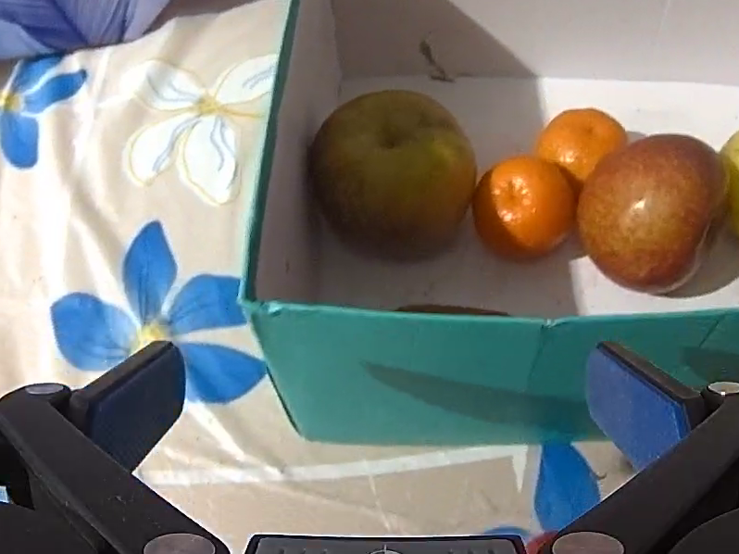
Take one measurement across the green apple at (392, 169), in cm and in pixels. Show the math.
Actual span: about 6.7 cm
Endpoints: (392, 89), (392, 253)
Span in the image = 253 - 89 = 164 px
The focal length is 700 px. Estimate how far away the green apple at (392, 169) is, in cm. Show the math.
Distance from the camera = focal length * actual span / span in the image = 700 * 6.7 / 164 = 28.6 cm
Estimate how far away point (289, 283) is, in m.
0.23
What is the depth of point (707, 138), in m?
0.34
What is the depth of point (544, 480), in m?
0.24
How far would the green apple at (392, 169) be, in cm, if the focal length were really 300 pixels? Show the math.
Distance from the camera = focal length * actual span / span in the image = 300 * 6.7 / 164 = 12.3 cm
